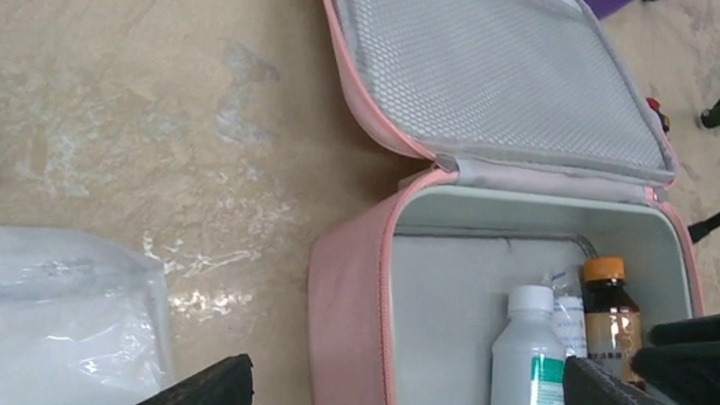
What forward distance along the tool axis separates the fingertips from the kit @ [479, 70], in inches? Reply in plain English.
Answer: The approach-axis offset between the TCP and the kit @ [479, 70] is 8.0 inches.
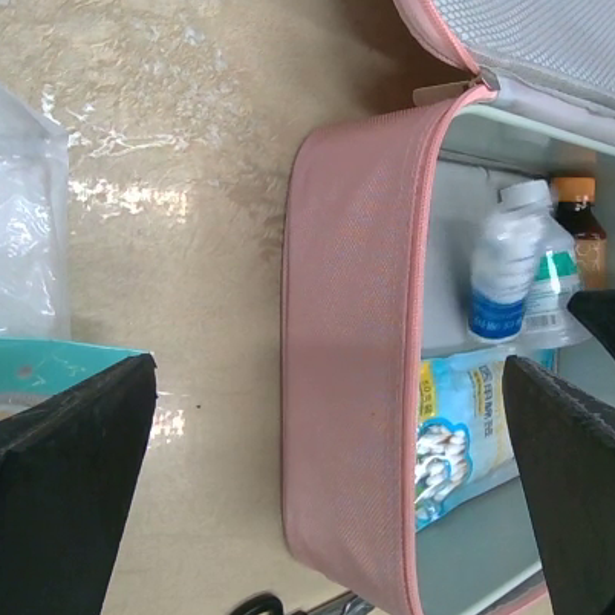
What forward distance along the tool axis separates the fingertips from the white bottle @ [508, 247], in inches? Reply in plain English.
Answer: The approach-axis offset between the TCP and the white bottle @ [508, 247] is 6.0 inches.
